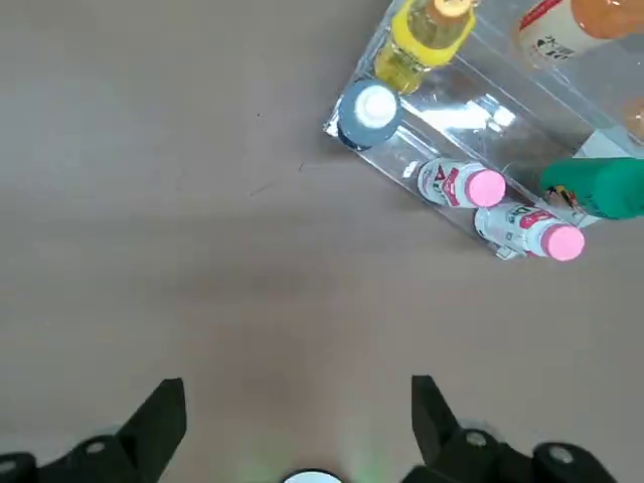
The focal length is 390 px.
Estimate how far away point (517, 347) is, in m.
0.66
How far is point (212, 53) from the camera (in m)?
0.57
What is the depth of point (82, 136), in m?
0.60
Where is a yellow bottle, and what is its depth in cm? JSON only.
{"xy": [430, 29], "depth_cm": 30.3}
